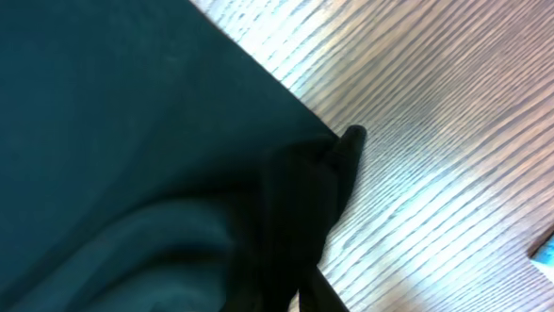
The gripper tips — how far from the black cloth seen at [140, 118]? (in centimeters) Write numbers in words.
Twenty centimetres.

